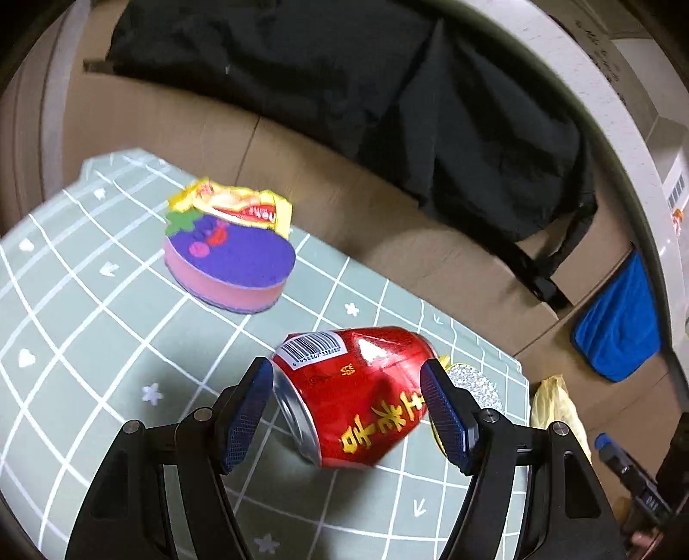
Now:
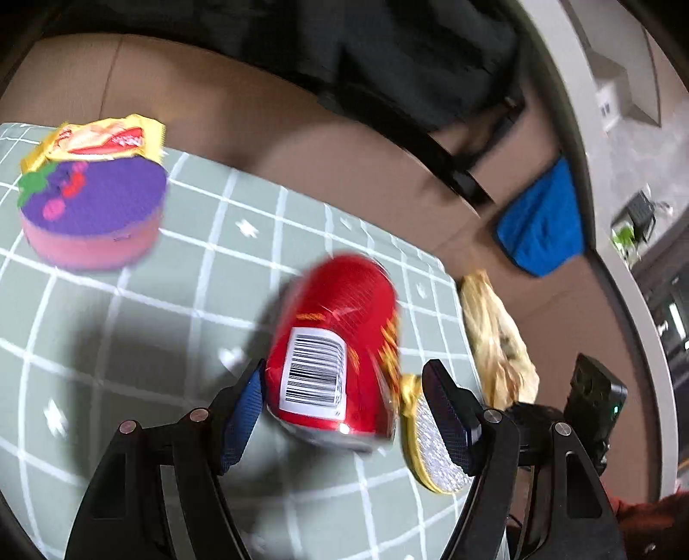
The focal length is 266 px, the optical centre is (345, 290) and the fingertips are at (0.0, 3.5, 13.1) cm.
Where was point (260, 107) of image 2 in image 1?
[372, 206]
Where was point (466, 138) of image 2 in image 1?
[546, 244]
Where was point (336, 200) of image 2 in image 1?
[431, 297]
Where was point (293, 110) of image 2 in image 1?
[399, 212]
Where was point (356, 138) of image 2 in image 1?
[451, 243]
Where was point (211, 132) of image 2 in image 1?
[330, 220]
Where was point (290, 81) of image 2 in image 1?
[397, 188]
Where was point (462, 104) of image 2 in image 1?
[542, 212]
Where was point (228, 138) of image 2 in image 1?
[344, 228]
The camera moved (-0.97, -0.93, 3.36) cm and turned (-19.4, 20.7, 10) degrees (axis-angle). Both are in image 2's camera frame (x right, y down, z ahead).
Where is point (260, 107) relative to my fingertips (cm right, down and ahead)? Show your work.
Match in image 1: (372, 206)
Lens distortion: too large to triangulate
Depth ≈ 16.5 cm
Right of the camera ≈ -6.7 cm
Down from the camera ≈ -14.5 cm
From the fingertips = (right, down, depth) - fingertips = (-6.7, -14.5, 16.5) - (0.0, 3.5, 13.1) = (-6.7, -18.0, 3.4) cm
Would closing now pinch that exact spot? no
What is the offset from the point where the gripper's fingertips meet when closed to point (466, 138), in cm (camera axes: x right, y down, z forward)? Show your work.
Match in image 1: (546, 244)
Lens distortion: too large to triangulate
Depth ≈ 21.2 cm
Right of the camera ≈ 12.0 cm
Down from the camera ≈ -15.2 cm
From the fingertips = (right, down, depth) - fingertips = (12.0, -15.2, 21.2) - (0.0, 3.5, 13.1) = (12.0, -18.7, 8.1) cm
Would closing now pinch that exact spot? no
